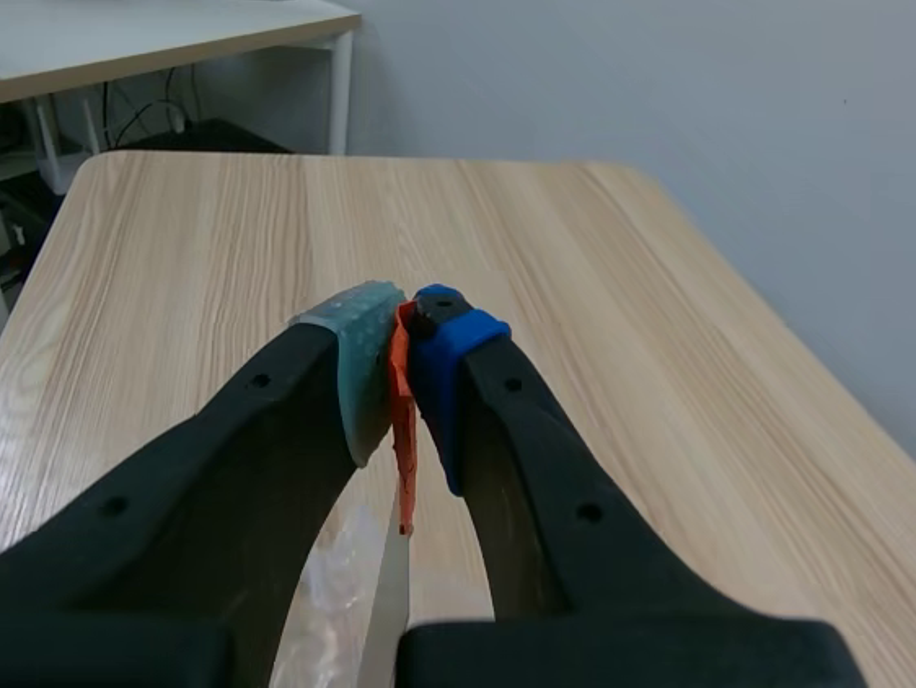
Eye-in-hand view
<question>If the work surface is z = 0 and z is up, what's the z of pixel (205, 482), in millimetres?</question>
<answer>256mm</answer>
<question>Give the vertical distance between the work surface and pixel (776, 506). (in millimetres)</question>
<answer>0mm</answer>
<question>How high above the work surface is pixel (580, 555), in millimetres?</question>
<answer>263mm</answer>
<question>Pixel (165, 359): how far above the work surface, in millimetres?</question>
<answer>0mm</answer>
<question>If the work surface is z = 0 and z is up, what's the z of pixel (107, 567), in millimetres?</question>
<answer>260mm</answer>
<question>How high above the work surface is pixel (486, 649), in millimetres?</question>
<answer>270mm</answer>
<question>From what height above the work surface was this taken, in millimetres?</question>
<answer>316mm</answer>
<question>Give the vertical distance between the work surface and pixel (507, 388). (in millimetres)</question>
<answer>252mm</answer>
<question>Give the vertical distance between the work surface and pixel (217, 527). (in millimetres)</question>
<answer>250mm</answer>
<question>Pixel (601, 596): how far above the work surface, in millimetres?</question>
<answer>264mm</answer>
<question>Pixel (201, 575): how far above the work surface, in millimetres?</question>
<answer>249mm</answer>
